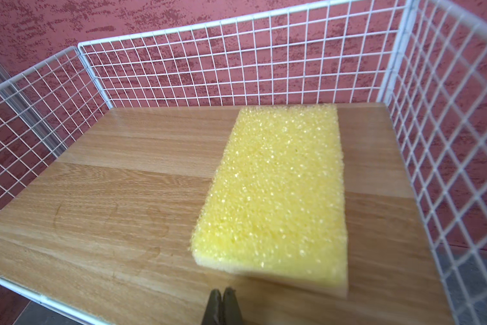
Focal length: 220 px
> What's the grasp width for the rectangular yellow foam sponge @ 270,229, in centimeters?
6.7 cm.
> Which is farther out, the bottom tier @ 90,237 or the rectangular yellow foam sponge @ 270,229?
The bottom tier.
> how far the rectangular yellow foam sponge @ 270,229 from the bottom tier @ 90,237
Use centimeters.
11.8 cm.
